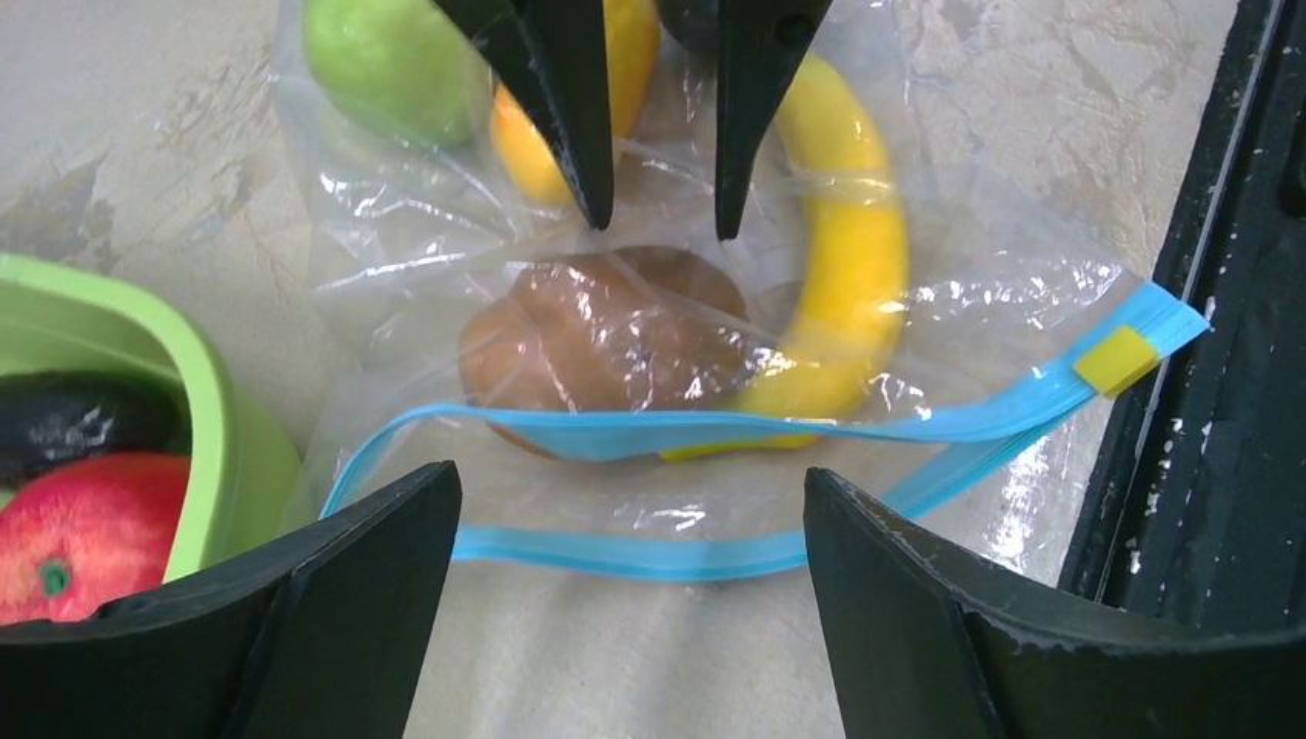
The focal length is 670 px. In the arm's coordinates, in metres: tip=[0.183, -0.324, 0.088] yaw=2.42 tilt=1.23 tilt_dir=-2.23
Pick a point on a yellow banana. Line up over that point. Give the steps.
Yellow banana: at (809, 385)
Where the gripper would land: (675, 534)
Offset right in the image ≈ 0.044 m
Offset up in the image ≈ 0.040 m
Image right, in the arm's axes = (cos(yaw), sin(yaw)) = (cos(2.42), sin(2.42)) = (-0.751, 0.661)
Image up, in the arm's axes = (-sin(yaw), cos(yaw)) = (-0.661, -0.751)
Move = offset right · image right + offset up · image up = 0.044 · (-0.751, 0.661) + 0.040 · (-0.661, -0.751) = (-0.059, -0.001) m
Target = tip + move = (0.183, -0.324) + (-0.059, -0.001) = (0.124, -0.325) m
Length of the move = √((-0.059)² + (-0.001)²) = 0.059 m
Already lined up (within 0.02 m)? 0.059 ≥ 0.02, so no
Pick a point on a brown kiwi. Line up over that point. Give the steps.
Brown kiwi: at (587, 342)
Where the gripper would land: (675, 534)
Offset right in the image ≈ -0.020 m
Offset up in the image ≈ 0.049 m
Image right, in the arm's axes = (cos(yaw), sin(yaw)) = (cos(2.42), sin(2.42)) = (-0.751, 0.661)
Image up, in the arm's axes = (-sin(yaw), cos(yaw)) = (-0.661, -0.751)
Move = offset right · image right + offset up · image up = -0.020 · (-0.751, 0.661) + 0.049 · (-0.661, -0.751) = (-0.017, -0.050) m
Target = tip + move = (0.183, -0.324) + (-0.017, -0.050) = (0.166, -0.374) m
Length of the move = √((-0.017)² + (-0.050)²) = 0.053 m
Already lined up (within 0.02 m)? 0.053 ≥ 0.02, so no
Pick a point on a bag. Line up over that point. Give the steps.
Bag: at (641, 365)
Where the gripper would land: (675, 534)
Offset right in the image ≈ -0.005 m
Offset up in the image ≈ 0.042 m
Image right, in the arm's axes = (cos(yaw), sin(yaw)) = (cos(2.42), sin(2.42)) = (-0.751, 0.661)
Image up, in the arm's axes = (-sin(yaw), cos(yaw)) = (-0.661, -0.751)
Move = offset right · image right + offset up · image up = -0.005 · (-0.751, 0.661) + 0.042 · (-0.661, -0.751) = (-0.024, -0.035) m
Target = tip + move = (0.183, -0.324) + (-0.024, -0.035) = (0.159, -0.359) m
Length of the move = √((-0.024)² + (-0.035)²) = 0.042 m
Already lined up (within 0.02 m)? 0.042 ≥ 0.02, so no
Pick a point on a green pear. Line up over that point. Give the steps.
Green pear: at (401, 73)
Where the gripper would land: (675, 534)
Offset right in the image ≈ -0.085 m
Offset up in the image ≈ 0.145 m
Image right, in the arm's axes = (cos(yaw), sin(yaw)) = (cos(2.42), sin(2.42)) = (-0.751, 0.661)
Image up, in the arm's axes = (-sin(yaw), cos(yaw)) = (-0.661, -0.751)
Move = offset right · image right + offset up · image up = -0.085 · (-0.751, 0.661) + 0.145 · (-0.661, -0.751) = (-0.032, -0.165) m
Target = tip + move = (0.183, -0.324) + (-0.032, -0.165) = (0.151, -0.489) m
Length of the move = √((-0.032)² + (-0.165)²) = 0.168 m
Already lined up (within 0.02 m)? 0.168 ≥ 0.02, so no
